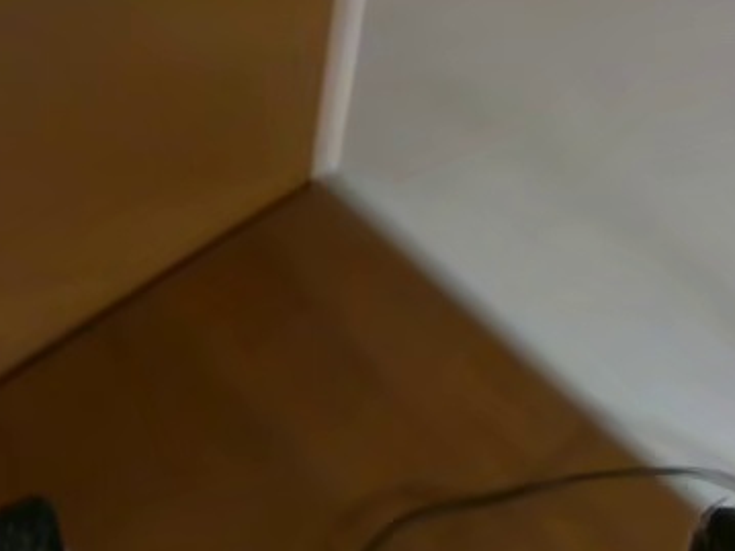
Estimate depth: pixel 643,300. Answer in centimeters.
34.0 centimeters
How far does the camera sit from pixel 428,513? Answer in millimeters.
356 millimeters
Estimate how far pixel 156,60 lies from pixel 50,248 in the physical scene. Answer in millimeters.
104 millimeters
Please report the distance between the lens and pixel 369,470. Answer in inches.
14.3 inches
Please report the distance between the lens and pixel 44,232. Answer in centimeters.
31.3 centimeters
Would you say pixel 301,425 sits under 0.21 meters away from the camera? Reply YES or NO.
NO
